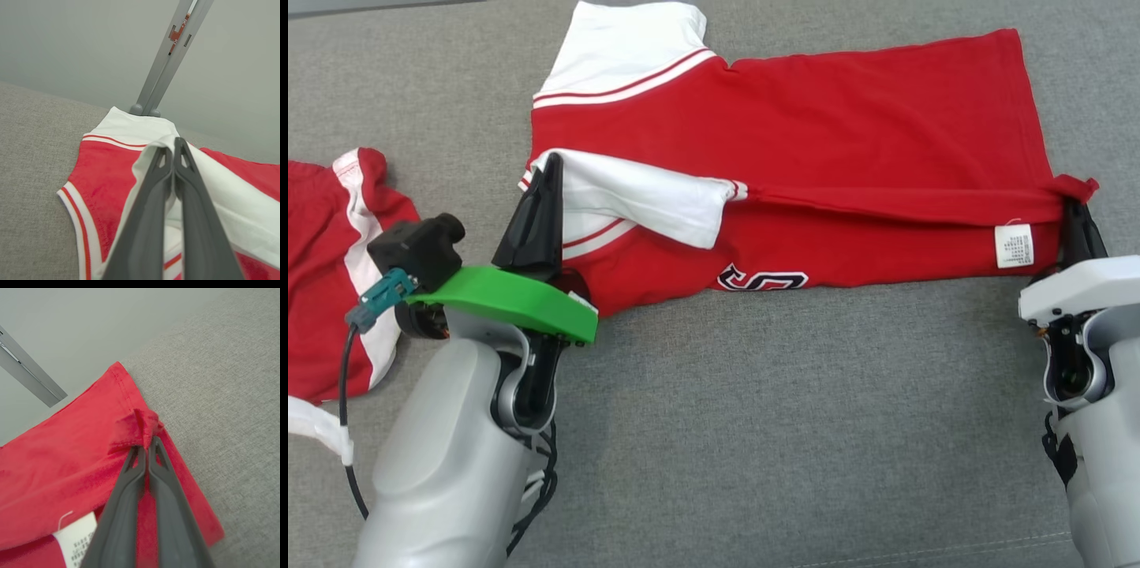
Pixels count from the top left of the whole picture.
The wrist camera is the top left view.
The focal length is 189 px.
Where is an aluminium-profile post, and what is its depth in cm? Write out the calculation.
Location: (167, 58)
Opposite edges: (158, 50), (181, 61)
Span in pixels = sqrt((181 - 158)^2 + (61 - 50)^2) = 25 px
Real span ≈ 7.5 cm
Depth = focal length * real span / span in pixels = 189 * 7.5 / 25 = 56.7 cm
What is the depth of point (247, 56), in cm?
60.2
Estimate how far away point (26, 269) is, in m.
0.119
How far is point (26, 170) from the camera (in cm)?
16.8
